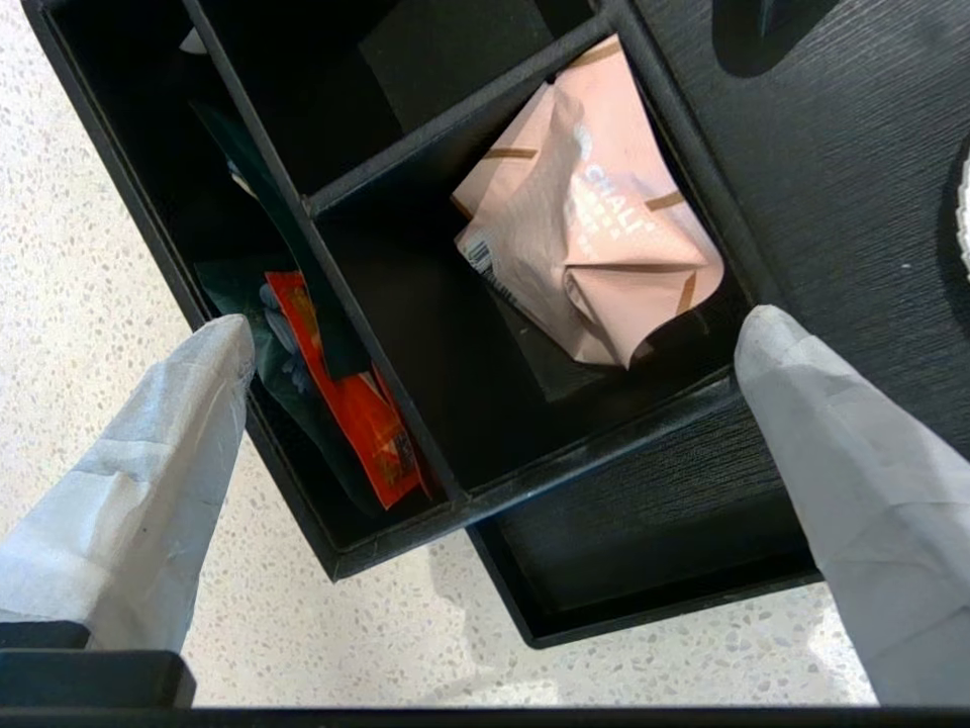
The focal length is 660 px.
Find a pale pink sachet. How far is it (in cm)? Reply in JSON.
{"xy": [585, 239], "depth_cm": 14.6}
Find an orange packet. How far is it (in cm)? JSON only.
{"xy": [357, 400], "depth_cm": 16.1}
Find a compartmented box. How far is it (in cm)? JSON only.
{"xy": [375, 89], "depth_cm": 20.7}
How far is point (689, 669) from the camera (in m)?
0.229
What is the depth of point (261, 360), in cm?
15.6
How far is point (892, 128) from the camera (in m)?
0.165
